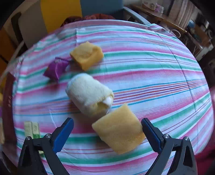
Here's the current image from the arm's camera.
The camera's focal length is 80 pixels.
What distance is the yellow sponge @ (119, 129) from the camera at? ~4.1 inches
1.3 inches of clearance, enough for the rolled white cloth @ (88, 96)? no
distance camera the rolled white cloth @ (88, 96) ~4.5 inches
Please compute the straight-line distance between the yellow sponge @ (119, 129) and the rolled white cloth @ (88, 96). ~2.4 inches
